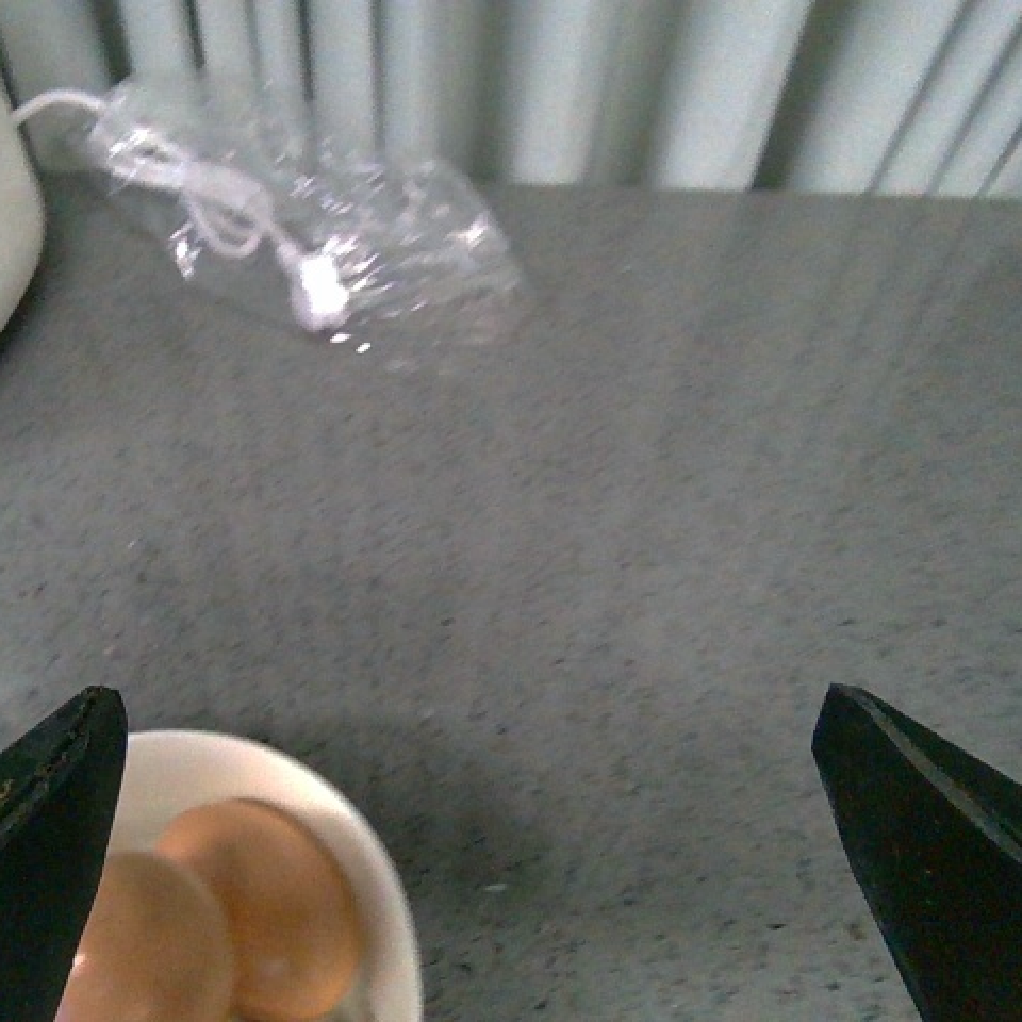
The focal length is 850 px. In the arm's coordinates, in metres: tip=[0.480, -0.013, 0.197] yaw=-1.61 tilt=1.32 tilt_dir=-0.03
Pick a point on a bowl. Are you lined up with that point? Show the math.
Bowl: at (179, 771)
Where the gripper would land if lowered straight down: (434, 983)
Offset right in the picture ≈ -0.061 m
Offset up in the picture ≈ 0.049 m
Picture right, in the arm's axes = (cos(yaw), sin(yaw)) = (cos(-1.61), sin(-1.61)) = (-0.039, -0.999)
Picture up, in the arm's axes = (-sin(yaw), cos(yaw)) = (0.999, -0.039)
Move = offset right * picture right + offset up * picture up = -0.061 * (-0.039, -0.999) + 0.049 * (0.999, -0.039) = (0.051, 0.059) m
New position = tip + move = (0.480, -0.013) + (0.051, 0.059) = (0.531, 0.046) m
Distance to move = sqrt(0.051^2 + 0.059^2) = 0.078 m
Lined up (within 0.02 m)? 0.078 >= 0.02, so no
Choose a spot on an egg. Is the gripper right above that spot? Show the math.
Egg: at (284, 893)
Where the gripper would land if lowered straight down: (434, 983)
Offset right in the picture ≈ -0.033 m
Offset up in the picture ≈ 0.020 m
Picture right, in the arm's axes = (cos(yaw), sin(yaw)) = (cos(-1.61), sin(-1.61)) = (-0.039, -0.999)
Picture up, in the arm's axes = (-sin(yaw), cos(yaw)) = (0.999, -0.039)
Move = offset right * picture right + offset up * picture up = -0.033 * (-0.039, -0.999) + 0.020 * (0.999, -0.039) = (0.021, 0.032) m
New position = tip + move = (0.480, -0.013) + (0.021, 0.032) = (0.501, 0.019) m
Distance to move = sqrt(0.021^2 + 0.032^2) = 0.038 m
Lined up (within 0.02 m)? 0.038 >= 0.02, so no
